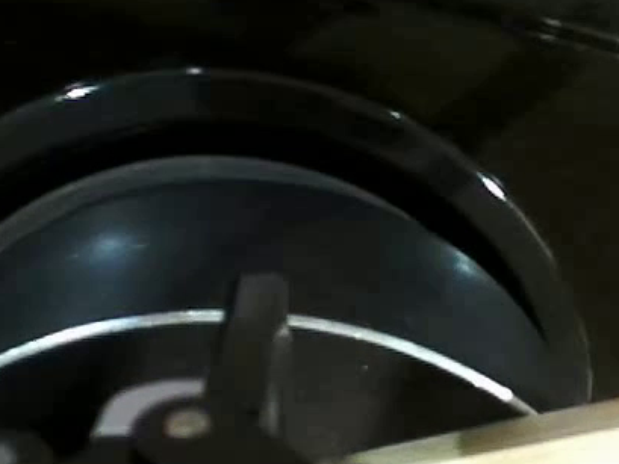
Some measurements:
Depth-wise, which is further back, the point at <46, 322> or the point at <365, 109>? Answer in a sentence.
The point at <365, 109> is further.
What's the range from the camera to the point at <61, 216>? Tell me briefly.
0.306 m from the camera.
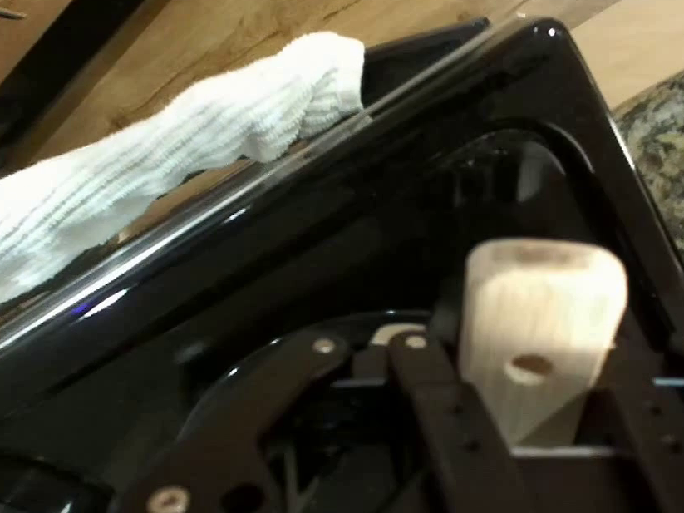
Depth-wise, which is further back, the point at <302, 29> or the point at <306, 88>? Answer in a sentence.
The point at <302, 29> is further.
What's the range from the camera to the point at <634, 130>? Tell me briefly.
0.290 m from the camera.
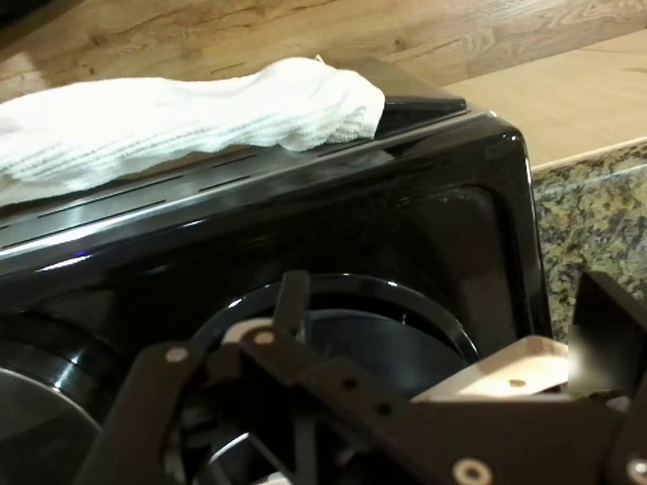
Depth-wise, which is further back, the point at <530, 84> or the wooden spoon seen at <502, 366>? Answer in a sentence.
The point at <530, 84> is further.
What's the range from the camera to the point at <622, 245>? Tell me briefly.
0.390 m from the camera.
